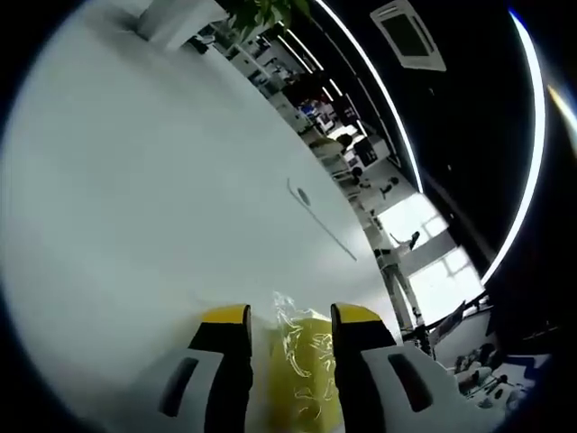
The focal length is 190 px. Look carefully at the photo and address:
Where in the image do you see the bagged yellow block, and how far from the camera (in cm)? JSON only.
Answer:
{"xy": [305, 360], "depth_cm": 9.2}

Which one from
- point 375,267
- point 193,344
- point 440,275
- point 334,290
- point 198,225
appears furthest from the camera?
point 440,275

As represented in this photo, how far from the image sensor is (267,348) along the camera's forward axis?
11.7cm

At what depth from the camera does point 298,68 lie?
458.6cm

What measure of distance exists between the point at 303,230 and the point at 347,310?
8.10 inches

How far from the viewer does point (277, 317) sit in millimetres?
146

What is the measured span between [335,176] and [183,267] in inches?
121.40

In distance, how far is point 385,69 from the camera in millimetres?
2553

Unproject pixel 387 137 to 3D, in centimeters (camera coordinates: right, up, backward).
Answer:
(316.2, 263.5, -538.9)

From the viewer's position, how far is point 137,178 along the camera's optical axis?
0.097m

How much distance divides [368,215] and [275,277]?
14.532 ft

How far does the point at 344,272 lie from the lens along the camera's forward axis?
361 millimetres

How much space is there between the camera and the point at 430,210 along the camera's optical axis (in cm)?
448.6

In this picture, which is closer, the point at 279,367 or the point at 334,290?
the point at 279,367

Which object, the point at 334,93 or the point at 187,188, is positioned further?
the point at 334,93

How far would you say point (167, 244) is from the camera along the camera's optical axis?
9.9 centimetres

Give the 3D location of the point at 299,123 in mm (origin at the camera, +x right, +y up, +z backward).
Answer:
(122, 1477, -2756)

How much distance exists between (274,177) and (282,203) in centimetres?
5.6
